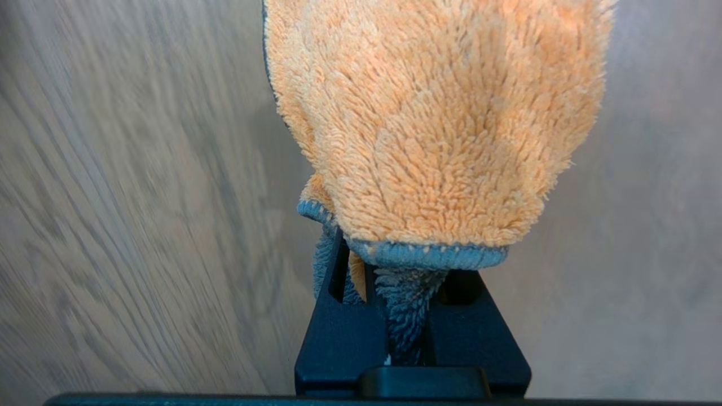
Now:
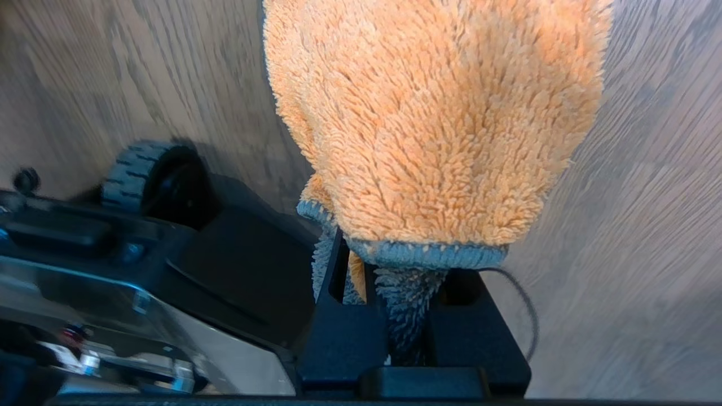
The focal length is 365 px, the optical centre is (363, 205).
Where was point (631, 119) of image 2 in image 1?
[640, 374]
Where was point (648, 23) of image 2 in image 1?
[646, 310]
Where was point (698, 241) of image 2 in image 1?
out of view
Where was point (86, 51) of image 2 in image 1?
[35, 330]
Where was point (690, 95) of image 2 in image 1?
[697, 357]
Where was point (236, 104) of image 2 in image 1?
[213, 365]
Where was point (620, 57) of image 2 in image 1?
[623, 332]
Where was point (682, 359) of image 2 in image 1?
out of view
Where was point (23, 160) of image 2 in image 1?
out of view
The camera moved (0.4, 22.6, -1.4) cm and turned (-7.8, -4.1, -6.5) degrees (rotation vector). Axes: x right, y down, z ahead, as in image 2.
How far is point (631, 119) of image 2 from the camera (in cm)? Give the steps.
Same point in image 1: (640, 374)
Lens distortion: small
With the camera's turn undone = (640, 374) rotated by (7.8, 4.1, 6.5) degrees = (647, 355)
Shift in y = 355 - 119 = 236 px
Pixels from centre = 355 - 205 = 150 px
Depth = (focal length * move down - pixels from centre * move ahead) / shift = (365 * 22.6 - 150 * (-1.4)) / 236 = (8249 - (-210)) / 236 = 8459 / 236 = 35.8 cm
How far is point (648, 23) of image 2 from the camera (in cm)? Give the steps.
Same point in image 1: (646, 310)
Lens distortion: small
With the camera's turn undone = (646, 310) rotated by (7.8, 4.1, 6.5) degrees = (667, 296)
Shift in y = 296 - 23 = 273 px
Pixels from centre = 296 - 205 = 91 px
Depth = (focal length * move down - pixels from centre * move ahead) / shift = (365 * 22.6 - 91 * (-1.4)) / 273 = (8249 - (-127.4)) / 273 = 8376.4 / 273 = 30.7 cm
